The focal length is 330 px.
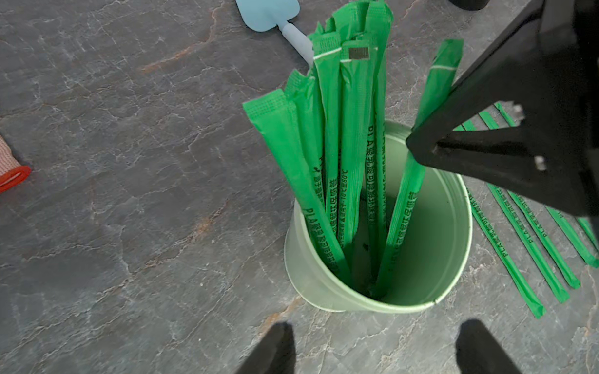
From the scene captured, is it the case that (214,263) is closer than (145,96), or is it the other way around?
(214,263)

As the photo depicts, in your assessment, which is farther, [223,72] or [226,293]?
[223,72]

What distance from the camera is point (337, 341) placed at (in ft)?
1.005

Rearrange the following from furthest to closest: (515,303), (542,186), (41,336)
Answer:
(515,303), (41,336), (542,186)

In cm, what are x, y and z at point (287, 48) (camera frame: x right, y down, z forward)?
(-1.2, -15.6, 39.3)

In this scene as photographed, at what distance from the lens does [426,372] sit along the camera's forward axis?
0.990 feet

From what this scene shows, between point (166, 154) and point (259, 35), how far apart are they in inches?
6.52

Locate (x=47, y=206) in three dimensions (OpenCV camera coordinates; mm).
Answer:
(-200, 12, 325)

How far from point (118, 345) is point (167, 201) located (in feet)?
0.352

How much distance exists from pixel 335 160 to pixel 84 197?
10.48 inches

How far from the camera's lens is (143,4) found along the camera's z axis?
39.3cm

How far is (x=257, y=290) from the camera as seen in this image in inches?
12.40

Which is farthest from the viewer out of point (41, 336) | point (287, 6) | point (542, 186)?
point (287, 6)

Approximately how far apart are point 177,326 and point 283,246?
0.100 m

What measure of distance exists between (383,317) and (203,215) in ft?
0.623

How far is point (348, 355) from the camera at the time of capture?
303mm

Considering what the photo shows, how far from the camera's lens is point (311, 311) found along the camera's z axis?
0.312 meters

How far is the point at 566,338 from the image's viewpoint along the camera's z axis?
31.7cm

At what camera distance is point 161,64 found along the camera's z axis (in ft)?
1.223

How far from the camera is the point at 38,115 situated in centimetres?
34.8

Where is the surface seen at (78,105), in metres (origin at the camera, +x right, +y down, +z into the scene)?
(-0.199, -0.074, 0.354)

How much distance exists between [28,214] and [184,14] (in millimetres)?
231

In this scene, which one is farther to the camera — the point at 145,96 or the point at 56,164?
the point at 145,96
